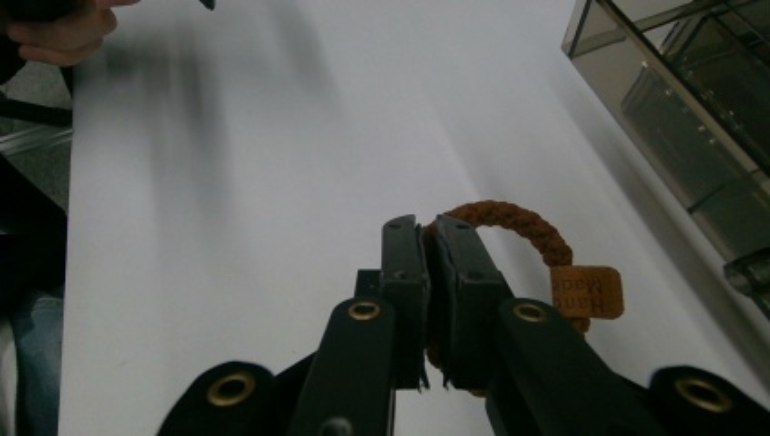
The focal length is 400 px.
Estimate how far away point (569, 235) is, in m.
0.20
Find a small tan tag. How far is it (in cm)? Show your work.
Location: (587, 293)
Edge pixels: (587, 266), (587, 320)
Size in the image = 320 - 266 = 54 px
Actual size ≈ 1.2 cm
Distance from the camera = focal length × actual size / size in the image = 400 × 1.2 / 54 = 8.9 cm
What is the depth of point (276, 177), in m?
0.23
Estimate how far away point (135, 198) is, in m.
0.24
